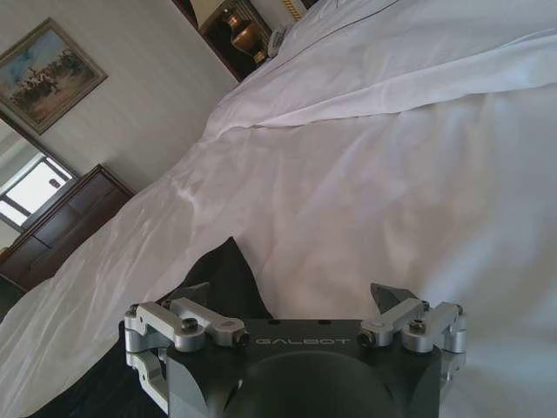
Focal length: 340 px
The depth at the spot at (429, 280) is 207 millimeters.
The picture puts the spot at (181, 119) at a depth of 3427 millimeters.
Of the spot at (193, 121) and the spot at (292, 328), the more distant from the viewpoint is the spot at (193, 121).
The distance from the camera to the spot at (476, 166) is 239 millimeters.
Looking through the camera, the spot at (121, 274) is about 642 millimeters away.
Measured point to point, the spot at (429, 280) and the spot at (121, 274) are 585 millimeters apart.
